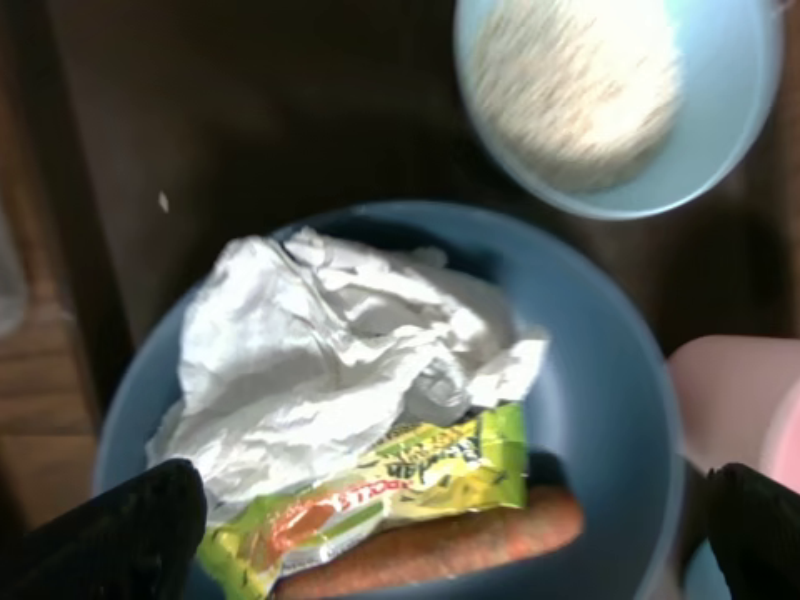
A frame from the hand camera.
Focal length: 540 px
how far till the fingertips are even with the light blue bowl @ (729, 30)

Around 15.4cm

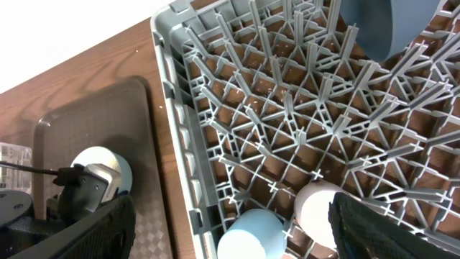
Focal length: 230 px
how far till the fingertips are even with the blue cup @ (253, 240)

Around 11.4cm

